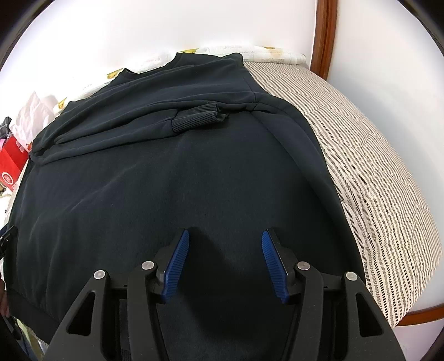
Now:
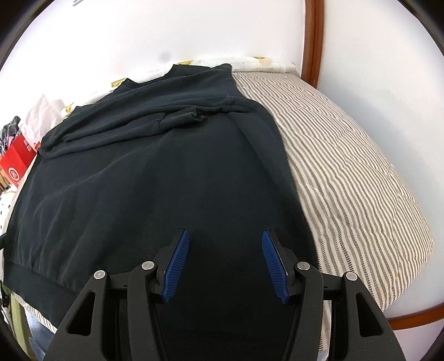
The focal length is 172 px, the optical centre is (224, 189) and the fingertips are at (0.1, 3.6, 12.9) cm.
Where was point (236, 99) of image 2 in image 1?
[261, 96]
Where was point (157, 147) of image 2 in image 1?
[173, 153]
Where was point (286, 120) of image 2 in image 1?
[313, 121]
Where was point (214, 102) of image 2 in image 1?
[236, 99]
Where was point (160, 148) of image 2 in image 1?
[179, 154]
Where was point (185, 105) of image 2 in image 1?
[201, 101]
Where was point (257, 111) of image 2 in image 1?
[288, 112]
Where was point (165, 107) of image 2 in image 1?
[177, 102]
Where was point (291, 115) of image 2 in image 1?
[316, 115]
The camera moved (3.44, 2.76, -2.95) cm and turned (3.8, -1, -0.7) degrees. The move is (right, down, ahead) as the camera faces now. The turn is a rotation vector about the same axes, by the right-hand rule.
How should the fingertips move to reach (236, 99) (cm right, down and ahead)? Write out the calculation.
Same point in image 1: (261, 96)
Lens distortion: too large to triangulate
Depth ≈ 22.6 cm
Right of the camera ≈ 1.7 cm
Down from the camera ≈ -13.2 cm
Offset = (right, down, depth) - fingertips = (1.7, -13.2, 22.6) - (0.1, 3.6, 12.9) = (1.6, -16.8, 9.7) cm
Between the fingers? no
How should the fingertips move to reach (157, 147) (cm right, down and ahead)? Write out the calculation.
Same point in image 1: (173, 153)
Lens distortion: too large to triangulate
Depth ≈ 18.8 cm
Right of the camera ≈ -8.0 cm
Down from the camera ≈ -5.0 cm
Offset = (right, down, depth) - fingertips = (-8.0, -5.0, 18.8) - (0.1, 3.6, 12.9) = (-8.1, -8.6, 5.9) cm
Between the fingers? no
